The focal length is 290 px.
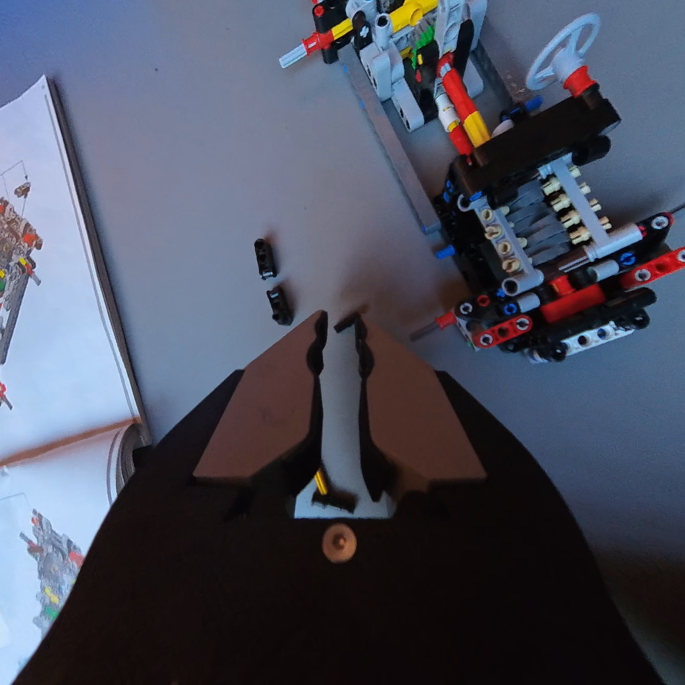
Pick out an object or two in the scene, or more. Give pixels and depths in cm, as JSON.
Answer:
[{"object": "small black pin", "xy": [346, 321], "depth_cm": 16.0}, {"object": "open instruction book", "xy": [44, 296], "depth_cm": 19.9}, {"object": "partly built brick car chassis", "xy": [537, 229], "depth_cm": 11.9}, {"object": "grey table", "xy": [203, 167], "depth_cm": 18.6}]

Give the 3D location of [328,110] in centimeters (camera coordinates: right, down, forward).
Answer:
(-0.8, -13.9, 17.2)

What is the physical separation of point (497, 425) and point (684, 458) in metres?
0.132

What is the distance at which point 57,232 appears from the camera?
200 millimetres

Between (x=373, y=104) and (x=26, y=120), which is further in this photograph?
(x=26, y=120)

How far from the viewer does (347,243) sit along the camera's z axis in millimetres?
167

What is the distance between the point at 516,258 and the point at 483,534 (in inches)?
4.11

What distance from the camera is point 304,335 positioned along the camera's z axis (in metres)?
0.113

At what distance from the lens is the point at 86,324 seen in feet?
0.631

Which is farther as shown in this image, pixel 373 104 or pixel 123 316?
pixel 123 316

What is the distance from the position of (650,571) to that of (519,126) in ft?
0.663

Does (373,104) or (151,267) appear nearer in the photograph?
(373,104)

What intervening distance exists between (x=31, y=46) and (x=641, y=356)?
1.475ft

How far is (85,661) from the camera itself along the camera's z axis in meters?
0.038

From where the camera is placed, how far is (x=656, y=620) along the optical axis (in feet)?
0.431

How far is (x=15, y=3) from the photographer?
222mm

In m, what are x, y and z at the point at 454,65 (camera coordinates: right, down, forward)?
(0.054, -0.134, 0.139)

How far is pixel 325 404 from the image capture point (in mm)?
165
